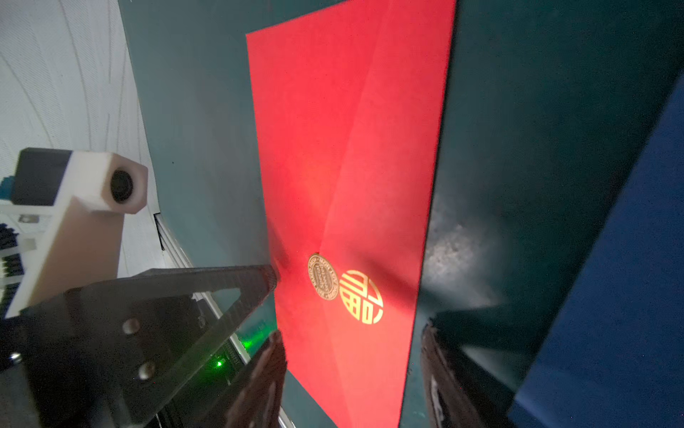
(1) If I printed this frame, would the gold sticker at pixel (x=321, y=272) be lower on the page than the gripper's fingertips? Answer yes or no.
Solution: No.
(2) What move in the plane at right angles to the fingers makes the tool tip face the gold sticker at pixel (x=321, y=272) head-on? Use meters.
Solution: Left 0.015 m, up 0.001 m.
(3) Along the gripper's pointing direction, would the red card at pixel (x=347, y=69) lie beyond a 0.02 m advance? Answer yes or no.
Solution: Yes.
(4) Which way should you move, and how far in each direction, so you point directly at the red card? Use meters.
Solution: Left 0.001 m, up 0.092 m.
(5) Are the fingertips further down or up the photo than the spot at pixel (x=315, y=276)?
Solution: Down.
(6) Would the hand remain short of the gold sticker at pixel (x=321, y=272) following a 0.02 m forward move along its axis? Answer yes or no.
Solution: Yes.
